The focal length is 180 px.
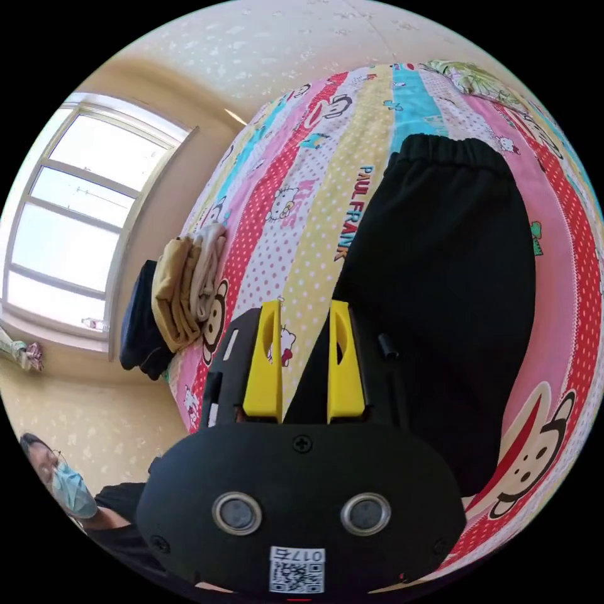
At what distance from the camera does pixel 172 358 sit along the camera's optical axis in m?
0.485

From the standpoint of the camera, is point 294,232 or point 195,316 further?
point 195,316

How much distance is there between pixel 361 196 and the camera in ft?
0.653

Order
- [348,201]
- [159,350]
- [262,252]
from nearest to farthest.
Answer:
[348,201] < [262,252] < [159,350]

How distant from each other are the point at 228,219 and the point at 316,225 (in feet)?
0.966

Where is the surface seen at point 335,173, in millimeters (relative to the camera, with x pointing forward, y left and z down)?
(231, -56, -213)

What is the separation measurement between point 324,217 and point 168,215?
4.052ft

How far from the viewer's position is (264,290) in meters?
0.267

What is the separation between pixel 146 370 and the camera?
0.447 meters

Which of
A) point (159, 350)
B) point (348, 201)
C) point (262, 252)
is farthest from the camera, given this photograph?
point (159, 350)

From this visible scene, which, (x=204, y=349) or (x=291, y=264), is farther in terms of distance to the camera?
(x=204, y=349)

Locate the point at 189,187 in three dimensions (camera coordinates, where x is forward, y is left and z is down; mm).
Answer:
(907, 761, -826)

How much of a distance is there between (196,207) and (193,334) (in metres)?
0.622

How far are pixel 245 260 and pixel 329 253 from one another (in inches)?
6.75

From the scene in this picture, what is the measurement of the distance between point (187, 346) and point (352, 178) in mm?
521

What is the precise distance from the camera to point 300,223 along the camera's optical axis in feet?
0.825

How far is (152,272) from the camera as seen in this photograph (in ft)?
1.641

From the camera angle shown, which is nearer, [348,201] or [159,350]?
[348,201]

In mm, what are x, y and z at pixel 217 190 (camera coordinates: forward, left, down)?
(549, 316, -449)

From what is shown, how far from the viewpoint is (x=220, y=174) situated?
23.63 inches

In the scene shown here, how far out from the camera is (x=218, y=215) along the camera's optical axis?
1.507 feet

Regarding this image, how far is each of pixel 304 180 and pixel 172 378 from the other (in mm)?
647

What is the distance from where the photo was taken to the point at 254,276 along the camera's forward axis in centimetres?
28.7
